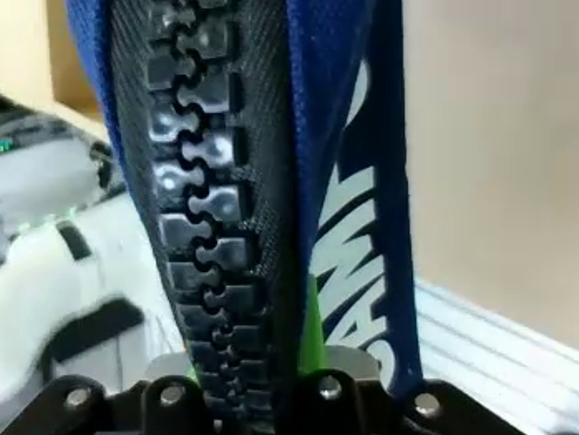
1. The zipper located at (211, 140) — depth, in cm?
8.4
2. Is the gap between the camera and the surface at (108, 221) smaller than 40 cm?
no
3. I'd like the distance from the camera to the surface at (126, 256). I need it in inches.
28.2
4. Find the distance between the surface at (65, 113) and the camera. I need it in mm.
518
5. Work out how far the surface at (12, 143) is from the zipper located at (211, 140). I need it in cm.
242.8
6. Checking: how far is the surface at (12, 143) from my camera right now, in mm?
2234
